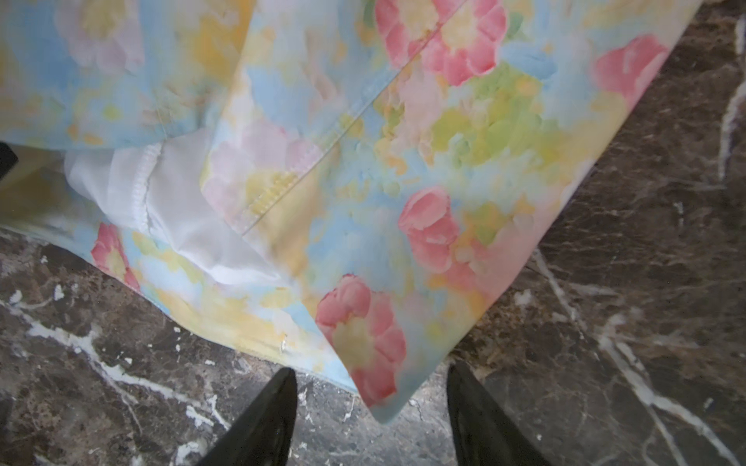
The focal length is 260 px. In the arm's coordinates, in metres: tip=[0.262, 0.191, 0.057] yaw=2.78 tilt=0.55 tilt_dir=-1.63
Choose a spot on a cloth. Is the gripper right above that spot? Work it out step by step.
Cloth: pixel (410, 128)
Where the gripper would land: (380, 359)
Gap right in the image ≈ 0.012 m
Gap up in the image ≈ 0.099 m
Image right, in the arm's axes = (cos(yaw), sin(yaw)) = (cos(2.78), sin(2.78)) = (-0.935, 0.354)
Image up, in the arm's axes = (-sin(yaw), cos(yaw)) = (-0.354, -0.935)
Move = gap right × image right + gap up × image up = 0.012 × (-0.935, 0.354) + 0.099 × (-0.354, -0.935) = (-0.046, -0.088) m
Goal = tip + move = (0.262, 0.191) + (-0.046, -0.088) = (0.216, 0.103) m
Distance to move = √((-0.046)² + (-0.088)²) = 0.099 m
Lined up (within 0.02 m)? 0.099 ≥ 0.02, so no
